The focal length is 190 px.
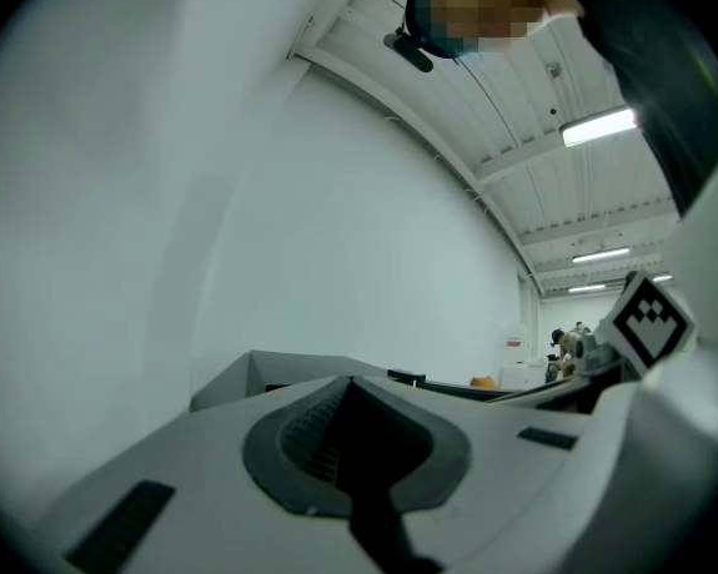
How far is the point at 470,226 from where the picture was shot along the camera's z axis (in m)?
1.66

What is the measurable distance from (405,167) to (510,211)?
2.10 metres

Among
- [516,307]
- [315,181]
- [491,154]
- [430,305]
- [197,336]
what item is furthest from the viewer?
[516,307]

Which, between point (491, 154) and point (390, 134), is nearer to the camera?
point (390, 134)

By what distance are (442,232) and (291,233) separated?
1.11 m

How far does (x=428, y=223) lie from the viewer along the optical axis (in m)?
1.22

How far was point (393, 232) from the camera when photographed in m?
1.00

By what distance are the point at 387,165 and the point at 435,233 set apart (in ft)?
1.84

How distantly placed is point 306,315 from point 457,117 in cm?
203.1

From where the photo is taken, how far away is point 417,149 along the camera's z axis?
1.35 m

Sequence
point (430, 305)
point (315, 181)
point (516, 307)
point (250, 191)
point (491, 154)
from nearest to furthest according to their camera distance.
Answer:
1. point (250, 191)
2. point (315, 181)
3. point (430, 305)
4. point (491, 154)
5. point (516, 307)

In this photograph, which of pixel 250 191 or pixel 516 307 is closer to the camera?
pixel 250 191

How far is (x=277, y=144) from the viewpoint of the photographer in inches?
25.97

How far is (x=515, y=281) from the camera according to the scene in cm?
234.6

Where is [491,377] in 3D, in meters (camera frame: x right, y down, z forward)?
(1.338, 0.915, 1.607)

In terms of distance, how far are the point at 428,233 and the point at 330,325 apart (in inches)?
35.78

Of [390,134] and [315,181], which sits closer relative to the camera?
[315,181]

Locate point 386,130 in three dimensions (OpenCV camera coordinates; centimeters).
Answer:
(22.1, -115.6, 114.2)

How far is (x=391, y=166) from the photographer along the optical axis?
42.82 inches

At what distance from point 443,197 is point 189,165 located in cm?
168.3

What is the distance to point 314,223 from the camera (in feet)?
2.38

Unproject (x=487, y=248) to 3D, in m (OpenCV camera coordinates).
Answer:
(1.423, -0.408, 1.854)

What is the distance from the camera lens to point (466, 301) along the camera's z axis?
1393 millimetres
